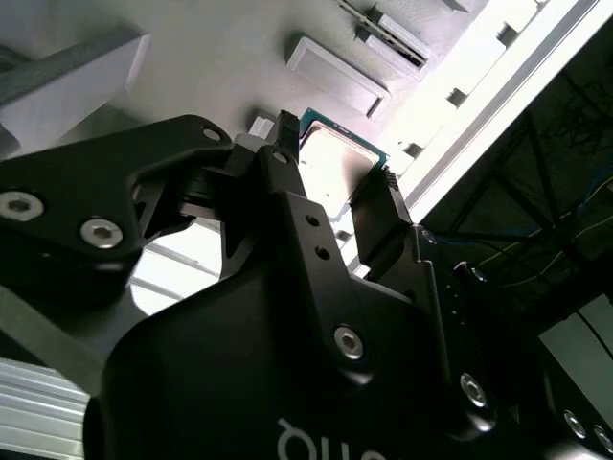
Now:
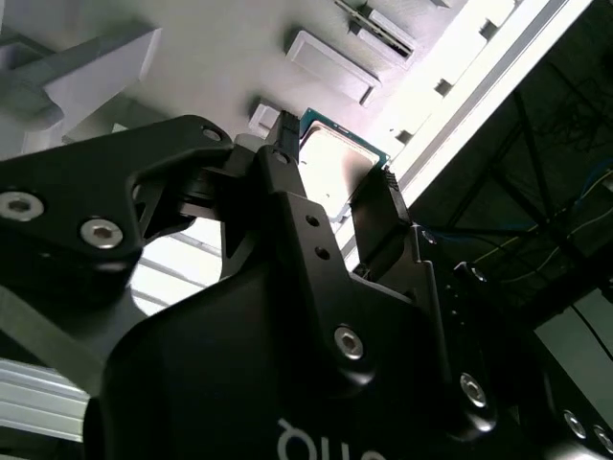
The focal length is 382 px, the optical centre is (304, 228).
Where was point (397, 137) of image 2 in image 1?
[406, 150]
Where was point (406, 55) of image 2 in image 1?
[419, 64]
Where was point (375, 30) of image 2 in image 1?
[386, 36]
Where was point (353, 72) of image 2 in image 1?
[360, 82]
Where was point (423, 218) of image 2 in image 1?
[428, 224]
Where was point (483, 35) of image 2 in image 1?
[501, 41]
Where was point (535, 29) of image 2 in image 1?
[559, 34]
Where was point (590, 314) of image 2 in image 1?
[593, 318]
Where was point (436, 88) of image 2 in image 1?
[448, 98]
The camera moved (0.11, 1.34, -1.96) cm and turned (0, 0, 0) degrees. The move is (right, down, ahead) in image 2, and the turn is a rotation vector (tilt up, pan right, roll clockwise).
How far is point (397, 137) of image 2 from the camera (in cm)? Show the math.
Same point in image 1: (406, 150)
Lens distortion: small
Without the rotation = (406, 150) rotated by (0, 0, 0) degrees = (406, 150)
Shift in y = 150 - 137 = 13 px
Pixels from centre = 150 - 228 = -78 px
Depth = (focal length * move down - pixels from centre * move ahead) / shift = (382 * 1.34 - (-78) * (-1.96)) / 13 = (511.88 - 152.88) / 13 = 359 / 13 = 27.6 cm
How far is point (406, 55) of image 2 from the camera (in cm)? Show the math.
Same point in image 1: (419, 64)
Lens distortion: small
Without the rotation = (419, 64) rotated by (0, 0, 0) degrees = (419, 64)
Shift in x = 419 - 406 = 13 px
Pixels from centre = 419 - 304 = 115 px
Depth = (focal length * move right - pixels from centre * move ahead) / shift = (382 * 0.11 - 115 * (-1.96)) / 13 = (42.02 - (-225.4)) / 13 = 267.42 / 13 = 20.6 cm
